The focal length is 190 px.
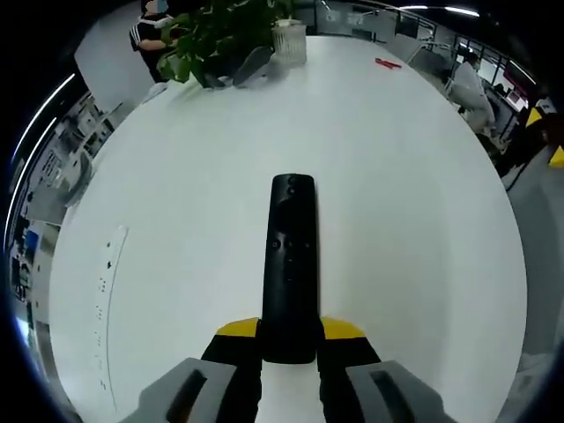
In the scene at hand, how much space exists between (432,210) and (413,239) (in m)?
0.047

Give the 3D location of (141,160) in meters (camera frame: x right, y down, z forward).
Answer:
(-0.279, -0.122, 0.245)

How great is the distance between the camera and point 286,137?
0.213 meters

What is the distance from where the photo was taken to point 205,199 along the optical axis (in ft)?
0.603

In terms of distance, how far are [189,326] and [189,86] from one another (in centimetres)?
63.7

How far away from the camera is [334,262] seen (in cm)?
14.4

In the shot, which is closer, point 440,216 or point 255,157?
point 440,216

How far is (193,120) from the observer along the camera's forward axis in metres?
0.272

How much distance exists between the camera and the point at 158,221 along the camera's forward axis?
180 mm

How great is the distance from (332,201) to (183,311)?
17.2cm

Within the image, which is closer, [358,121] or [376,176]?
[376,176]

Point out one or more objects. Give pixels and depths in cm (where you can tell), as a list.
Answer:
- leafy plant [220,35]
- white pot [289,41]
- white round table [405,203]: 16.0 cm
- long black remote control [291,264]: 11.9 cm

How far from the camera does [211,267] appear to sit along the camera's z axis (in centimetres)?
15.2

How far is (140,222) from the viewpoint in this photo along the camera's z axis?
0.184 meters

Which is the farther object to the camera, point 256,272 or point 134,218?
point 134,218

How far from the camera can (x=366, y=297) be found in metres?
0.130

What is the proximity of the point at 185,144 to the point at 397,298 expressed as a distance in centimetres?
33.2

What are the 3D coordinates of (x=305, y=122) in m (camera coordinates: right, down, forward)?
(0.019, -0.140, 0.224)
